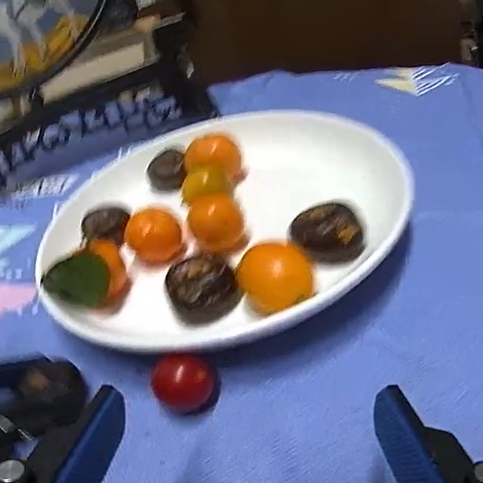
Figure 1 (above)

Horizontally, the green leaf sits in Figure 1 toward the left.
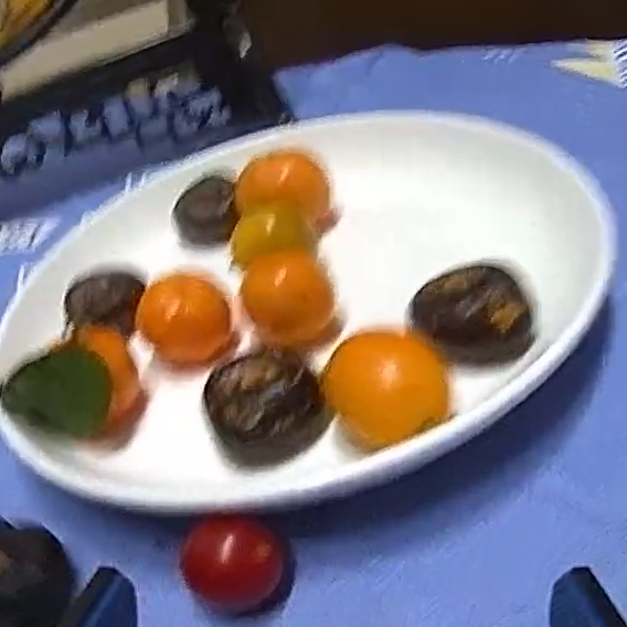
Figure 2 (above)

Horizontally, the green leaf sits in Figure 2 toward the left.
